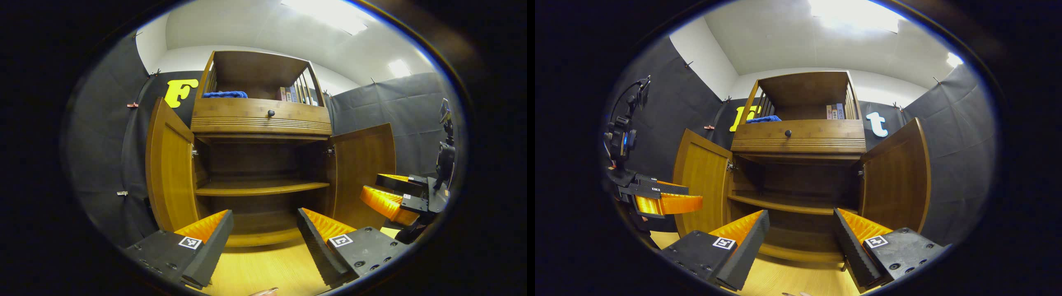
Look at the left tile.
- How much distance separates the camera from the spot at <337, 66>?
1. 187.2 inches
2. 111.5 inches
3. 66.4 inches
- 3
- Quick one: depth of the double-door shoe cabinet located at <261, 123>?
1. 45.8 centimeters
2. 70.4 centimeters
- 1
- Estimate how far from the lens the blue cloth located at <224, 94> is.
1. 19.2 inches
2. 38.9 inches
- 1
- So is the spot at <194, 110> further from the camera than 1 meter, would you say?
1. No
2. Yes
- 1
